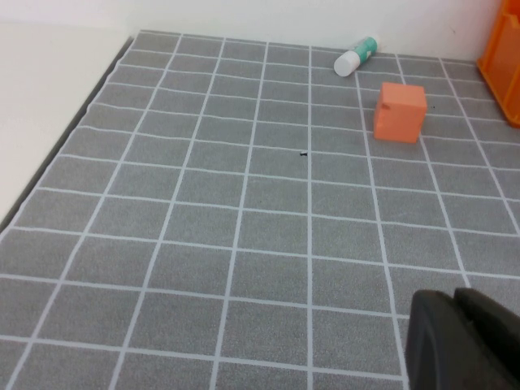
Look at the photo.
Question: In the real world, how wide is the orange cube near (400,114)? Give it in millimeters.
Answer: roughly 39 mm

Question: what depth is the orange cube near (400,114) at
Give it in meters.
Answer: Its depth is about 0.408 m.

